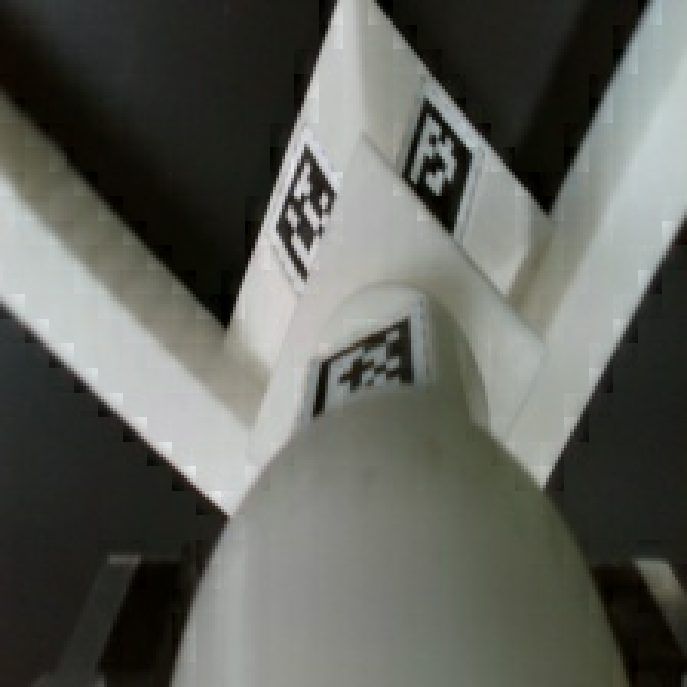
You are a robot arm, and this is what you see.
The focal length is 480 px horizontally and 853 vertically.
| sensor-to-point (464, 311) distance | 0.119 m |
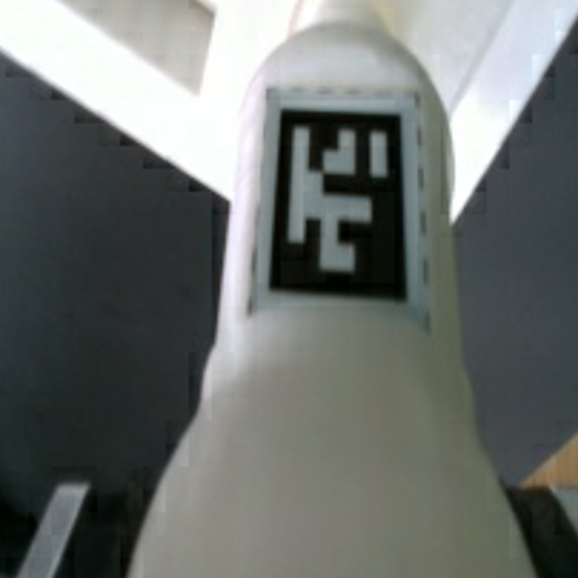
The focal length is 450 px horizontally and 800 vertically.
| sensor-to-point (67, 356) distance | 0.283 m |
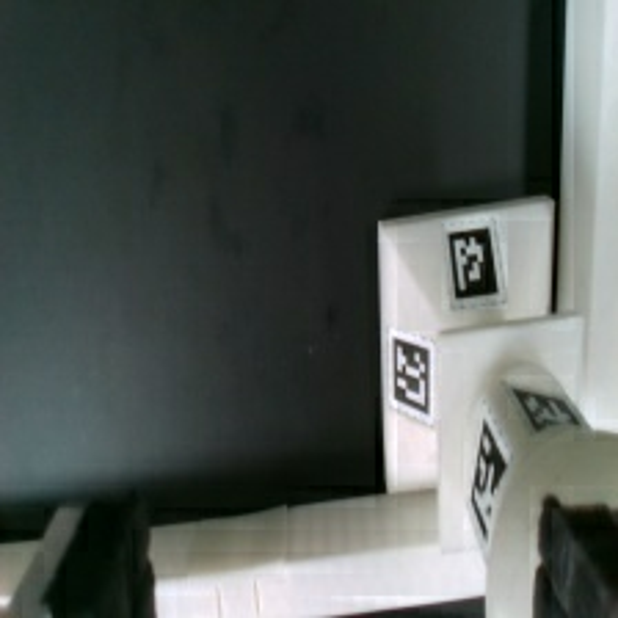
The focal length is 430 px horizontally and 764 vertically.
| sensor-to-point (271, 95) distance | 0.221 m |
